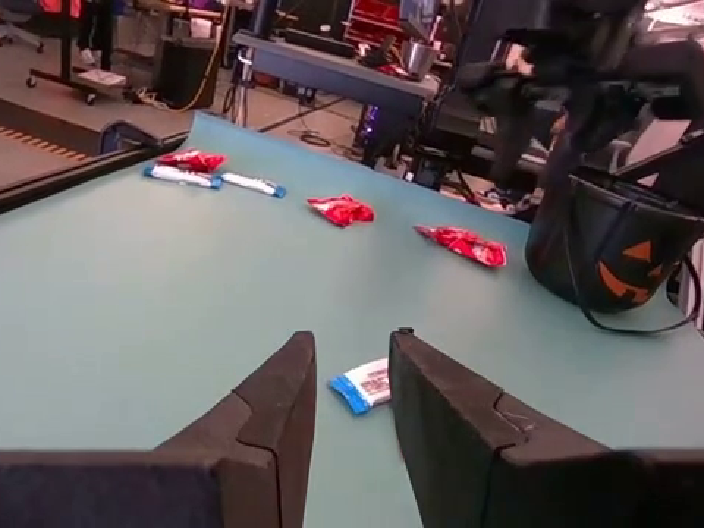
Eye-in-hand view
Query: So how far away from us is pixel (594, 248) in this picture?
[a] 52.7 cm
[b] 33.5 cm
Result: [a] 52.7 cm
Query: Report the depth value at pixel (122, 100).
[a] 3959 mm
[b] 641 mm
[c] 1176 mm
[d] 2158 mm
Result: [a] 3959 mm
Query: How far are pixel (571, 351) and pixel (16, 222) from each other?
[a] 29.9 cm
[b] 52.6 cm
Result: [b] 52.6 cm
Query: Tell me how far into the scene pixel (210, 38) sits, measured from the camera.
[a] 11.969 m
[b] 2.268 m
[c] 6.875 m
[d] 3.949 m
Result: [d] 3.949 m
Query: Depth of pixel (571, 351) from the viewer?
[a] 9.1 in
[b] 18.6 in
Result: [b] 18.6 in
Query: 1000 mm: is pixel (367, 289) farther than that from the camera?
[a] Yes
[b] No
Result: [b] No
